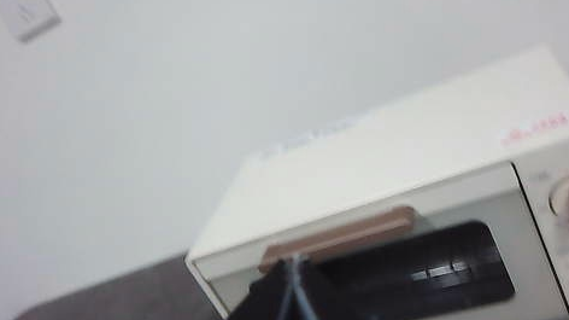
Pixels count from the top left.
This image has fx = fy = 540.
Which way should the end effector shift to line up with the oven near <445, 205>, left or right? right
What's the approach-axis offset to the oven near <445, 205> from the fingertips, in cm? Digits only. 26.6
